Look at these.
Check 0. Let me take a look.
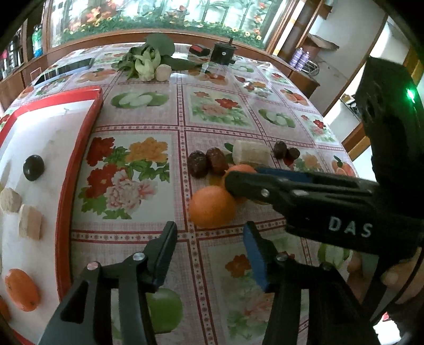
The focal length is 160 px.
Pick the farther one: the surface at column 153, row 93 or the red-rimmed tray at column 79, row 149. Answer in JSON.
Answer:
{"estimate": "surface at column 153, row 93"}
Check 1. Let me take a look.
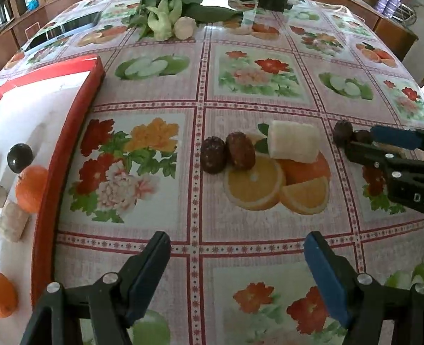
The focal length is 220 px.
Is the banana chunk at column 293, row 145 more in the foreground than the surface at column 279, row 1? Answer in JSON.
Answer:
{"estimate": true}
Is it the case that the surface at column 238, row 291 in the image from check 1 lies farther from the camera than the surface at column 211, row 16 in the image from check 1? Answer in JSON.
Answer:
{"estimate": false}
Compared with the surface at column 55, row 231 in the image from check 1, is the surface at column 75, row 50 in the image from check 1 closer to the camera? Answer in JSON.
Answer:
{"estimate": false}
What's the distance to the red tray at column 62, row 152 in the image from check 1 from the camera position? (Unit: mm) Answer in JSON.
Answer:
{"estimate_mm": 136}
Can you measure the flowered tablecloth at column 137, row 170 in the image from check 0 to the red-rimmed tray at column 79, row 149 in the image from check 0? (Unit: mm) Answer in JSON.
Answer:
{"estimate_mm": 62}
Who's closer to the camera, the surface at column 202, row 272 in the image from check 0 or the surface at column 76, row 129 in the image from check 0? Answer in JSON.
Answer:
{"estimate": "surface at column 202, row 272 in the image from check 0"}
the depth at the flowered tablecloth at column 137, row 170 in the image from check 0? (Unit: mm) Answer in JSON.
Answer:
{"estimate_mm": 142}
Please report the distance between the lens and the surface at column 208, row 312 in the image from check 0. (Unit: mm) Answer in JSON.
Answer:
{"estimate_mm": 96}
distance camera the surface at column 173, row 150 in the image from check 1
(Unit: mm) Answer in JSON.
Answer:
{"estimate_mm": 164}
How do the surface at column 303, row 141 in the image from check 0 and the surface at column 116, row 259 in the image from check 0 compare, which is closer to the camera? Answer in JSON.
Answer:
{"estimate": "surface at column 116, row 259 in the image from check 0"}
